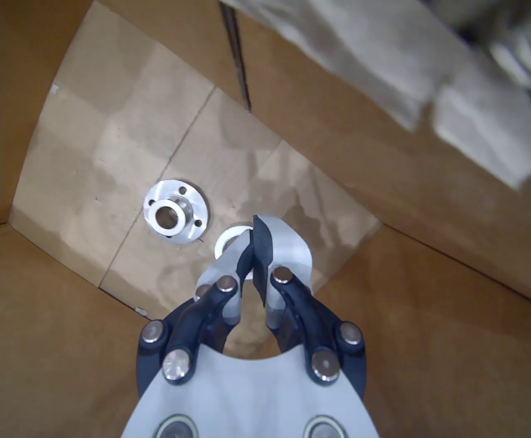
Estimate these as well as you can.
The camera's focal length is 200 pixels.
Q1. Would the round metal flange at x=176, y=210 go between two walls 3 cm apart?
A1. nope

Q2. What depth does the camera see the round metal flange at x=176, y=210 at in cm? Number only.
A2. 15.7

